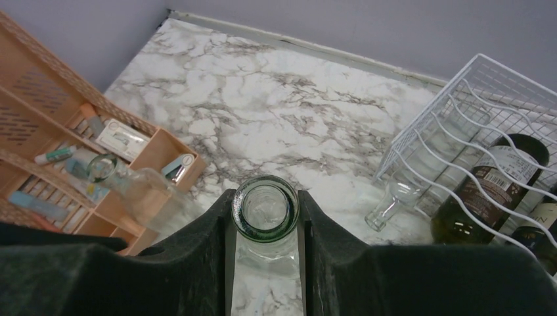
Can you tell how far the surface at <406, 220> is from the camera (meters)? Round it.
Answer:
Approx. 0.46 m
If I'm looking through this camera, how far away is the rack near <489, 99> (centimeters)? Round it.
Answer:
Approx. 54 cm
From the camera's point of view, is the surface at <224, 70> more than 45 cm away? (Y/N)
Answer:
Y
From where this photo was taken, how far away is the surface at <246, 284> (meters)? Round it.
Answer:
Approx. 0.44 m
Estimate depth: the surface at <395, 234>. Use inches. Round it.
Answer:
Approx. 18 in
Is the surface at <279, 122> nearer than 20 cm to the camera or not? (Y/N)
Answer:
N
